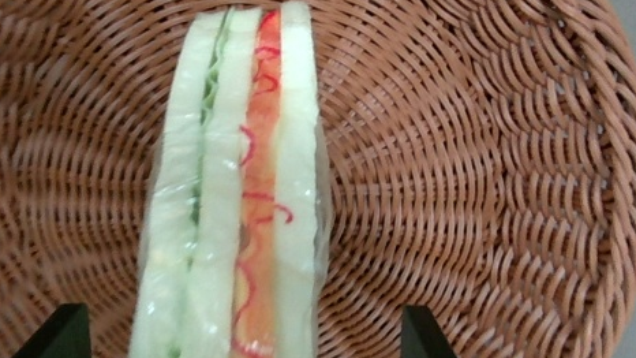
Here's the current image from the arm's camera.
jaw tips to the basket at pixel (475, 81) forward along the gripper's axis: 7.2 cm
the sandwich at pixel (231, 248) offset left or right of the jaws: left by 0.4 cm
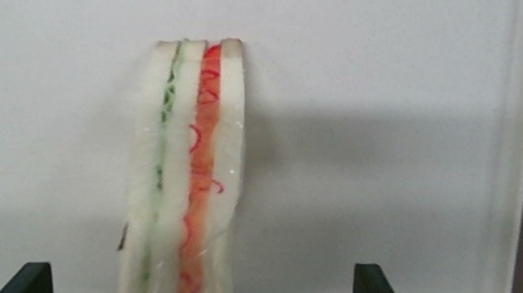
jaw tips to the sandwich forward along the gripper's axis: 5.2 cm
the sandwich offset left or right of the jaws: left by 1.2 cm
